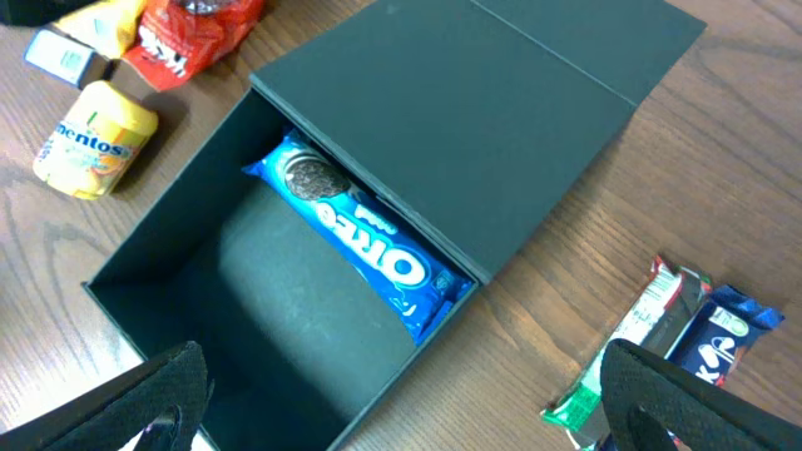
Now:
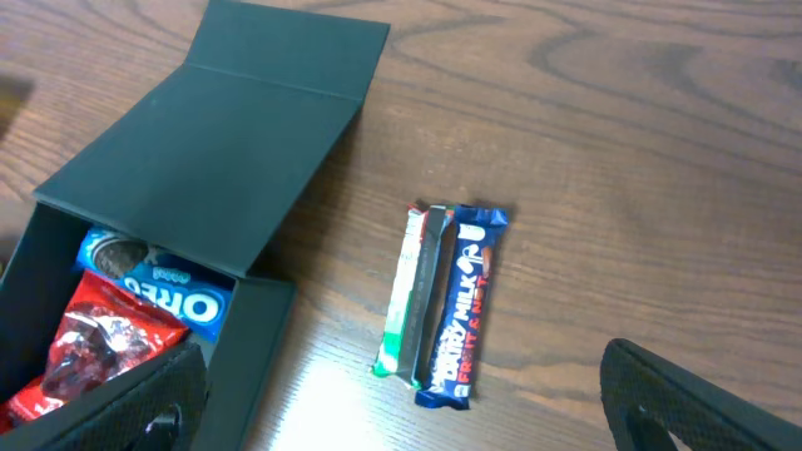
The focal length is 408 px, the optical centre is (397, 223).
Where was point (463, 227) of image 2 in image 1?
[720, 311]
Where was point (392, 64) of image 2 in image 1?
[690, 76]
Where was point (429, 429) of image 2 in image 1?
out of view
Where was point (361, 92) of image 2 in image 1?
[638, 95]
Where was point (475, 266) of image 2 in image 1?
[722, 362]
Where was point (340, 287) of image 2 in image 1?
[532, 306]
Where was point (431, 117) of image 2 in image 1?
[716, 161]
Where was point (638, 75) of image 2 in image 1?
out of view
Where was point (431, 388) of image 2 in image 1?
out of view
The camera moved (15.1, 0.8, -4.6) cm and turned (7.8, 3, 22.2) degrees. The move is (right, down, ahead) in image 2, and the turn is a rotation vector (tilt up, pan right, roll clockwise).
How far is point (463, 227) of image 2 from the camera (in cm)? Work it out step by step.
Same point in image 1: (720, 311)
Lens distortion: small
Corrected for the turn = (720, 311) rotated by (-7.8, -3, -22.2) degrees = (711, 241)
Parallax in x = 711 - 463 = 248 px
Pixels from centre = 711 - 397 = 314 px
Depth = (focal length * move right - pixels from centre * move ahead) / parallax = (408 * 15.1 - 314 * (-4.6)) / 248 = (6160.8 - (-1444.4)) / 248 = 7605.2 / 248 = 30.7 cm
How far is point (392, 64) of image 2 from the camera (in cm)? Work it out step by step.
Same point in image 1: (690, 76)
Lens distortion: small
Corrected for the turn = (690, 76) rotated by (-7.8, -3, -22.2) degrees = (585, 52)
Parallax in x = 585 - 392 = 193 px
Pixels from centre = 585 - 397 = 188 px
Depth = (focal length * move right - pixels from centre * move ahead) / parallax = (408 * 15.1 - 188 * (-4.6)) / 193 = (6160.8 - (-864.8)) / 193 = 7025.6 / 193 = 36.4 cm
